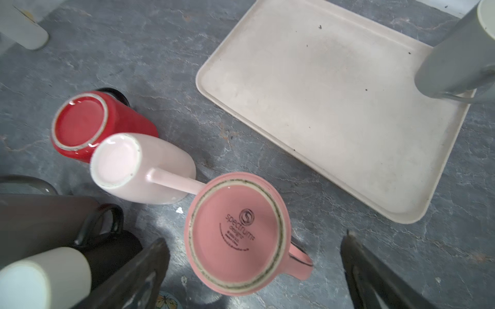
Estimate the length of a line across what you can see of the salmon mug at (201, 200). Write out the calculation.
True size ≈ 18.6 cm
Edges: (129, 133), (280, 273)
Apparent size = √((280 - 129)² + (273 - 133)²) = 206 px
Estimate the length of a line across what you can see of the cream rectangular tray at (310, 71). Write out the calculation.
True size ≈ 38.8 cm
Edges: (240, 20), (447, 158)
Apparent size = √((447 - 240)² + (158 - 20)²) = 249 px
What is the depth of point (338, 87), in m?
0.29
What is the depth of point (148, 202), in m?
0.21
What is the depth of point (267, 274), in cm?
12.5
